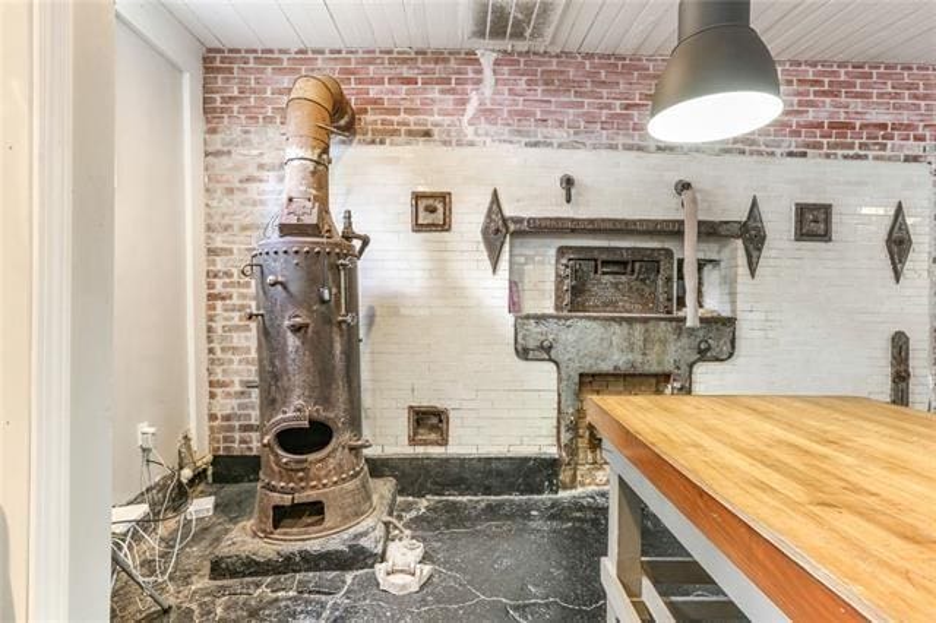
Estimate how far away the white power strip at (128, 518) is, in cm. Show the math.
Endpoints: (111, 509), (149, 509)
Physical span ~ 16.8 cm
Apparent span = 149 - 111 = 38 px
Focal length ~ 450 px
Depth = focal length * physical span / apparent span = 450 * 16.8 / 38 = 198.9 cm
